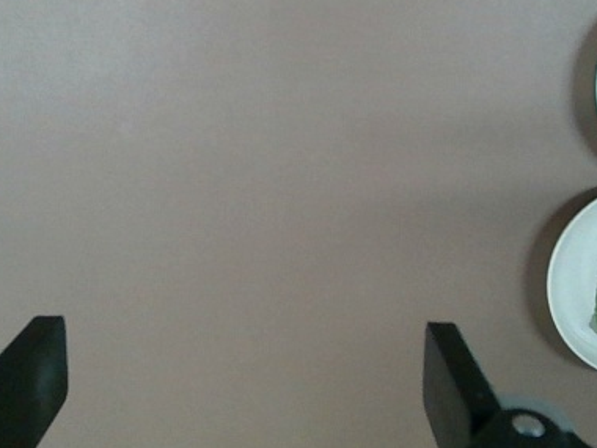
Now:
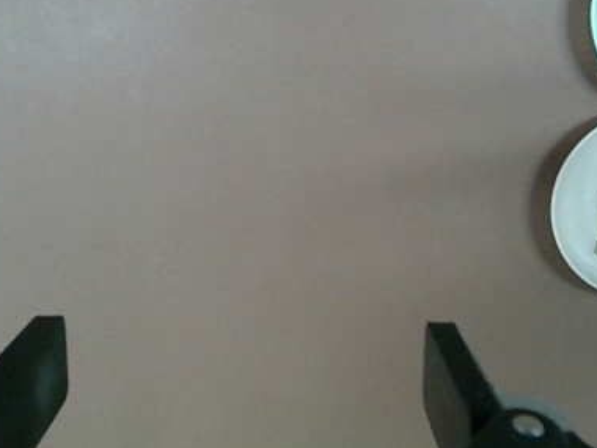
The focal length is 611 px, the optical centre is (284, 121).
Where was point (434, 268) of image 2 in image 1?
[423, 333]
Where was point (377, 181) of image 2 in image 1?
[369, 239]
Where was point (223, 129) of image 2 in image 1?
[213, 175]
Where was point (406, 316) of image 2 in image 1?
[391, 382]
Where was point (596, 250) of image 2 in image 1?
[591, 325]
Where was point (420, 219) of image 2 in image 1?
[411, 281]
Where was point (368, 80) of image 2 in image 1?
[366, 135]
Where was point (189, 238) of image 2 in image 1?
[169, 286]
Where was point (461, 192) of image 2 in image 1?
[455, 256]
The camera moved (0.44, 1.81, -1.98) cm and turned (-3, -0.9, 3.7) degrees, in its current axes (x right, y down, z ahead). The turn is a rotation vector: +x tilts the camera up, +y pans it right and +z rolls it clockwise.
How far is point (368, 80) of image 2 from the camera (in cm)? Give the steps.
Match in image 1: (366, 135)
Lens distortion: small
With the camera's turn undone = (366, 135) rotated by (3, 0.9, -3.7) degrees = (376, 97)
Shift in y = 97 − 80 = 17 px
Pixels from centre = 97 − 121 = -24 px
Depth = (focal length × move down − pixels from centre × move ahead) / shift = (611 × 1.81 − (-24) × (-1.98)) / 17 = (1105.91 − 47.52) / 17 = 1058.39 / 17 = 62.3 cm
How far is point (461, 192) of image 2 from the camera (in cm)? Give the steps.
Match in image 1: (455, 256)
Lens distortion: small
With the camera's turn undone = (455, 256) rotated by (3, 0.9, -3.7) degrees = (471, 212)
Shift in y = 212 − 192 = 20 px
Pixels from centre = 212 − 121 = 91 px
Depth = (focal length × move down − pixels from centre × move ahead) / shift = (611 × 1.81 − 91 × (-1.98)) / 20 = (1105.91 − (-180.18)) / 20 = 1286.09 / 20 = 64.3 cm
